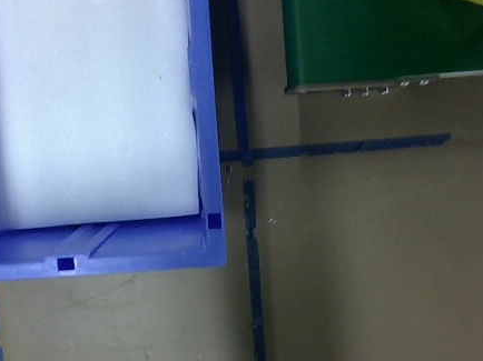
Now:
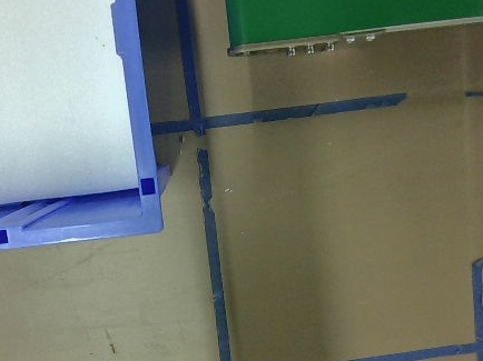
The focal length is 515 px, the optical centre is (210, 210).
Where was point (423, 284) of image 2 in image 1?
[458, 320]
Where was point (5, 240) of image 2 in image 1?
[71, 267]
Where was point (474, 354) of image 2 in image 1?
out of view
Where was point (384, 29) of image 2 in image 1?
[438, 75]
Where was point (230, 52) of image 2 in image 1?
[288, 91]
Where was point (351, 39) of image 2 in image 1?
[405, 83]
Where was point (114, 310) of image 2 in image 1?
[153, 333]
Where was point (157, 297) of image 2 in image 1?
[196, 321]
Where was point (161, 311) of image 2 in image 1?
[200, 336]
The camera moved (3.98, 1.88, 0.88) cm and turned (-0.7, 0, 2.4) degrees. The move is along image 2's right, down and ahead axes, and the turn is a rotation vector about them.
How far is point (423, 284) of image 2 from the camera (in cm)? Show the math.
In image 1: (458, 320)
Lens distortion: small
Corrected for the turn = (458, 320) rotated by (0.7, 0, -2.4) degrees = (462, 303)
Disparity in x = 462 − 423 = 39 px
Pixels from centre = 462 − 210 = 252 px
Depth = (focal length × move right − pixels from centre × move ahead) / disparity = (515 × 3.98 − 252 × 0.88) / 39 = (2049.7 − 221.76) / 39 = 1827.94 / 39 = 46.9 cm
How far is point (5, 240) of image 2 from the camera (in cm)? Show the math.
In image 1: (71, 267)
Lens distortion: small
Corrected for the turn = (71, 267) rotated by (0.7, 0, -2.4) degrees = (74, 266)
Disparity in x = 74 − 5 = 69 px
Pixels from centre = 74 − 210 = -136 px
Depth = (focal length × move right − pixels from centre × move ahead) / disparity = (515 × 3.98 − (-136) × 0.88) / 69 = (2049.7 − (-119.68)) / 69 = 2169.38 / 69 = 31.4 cm
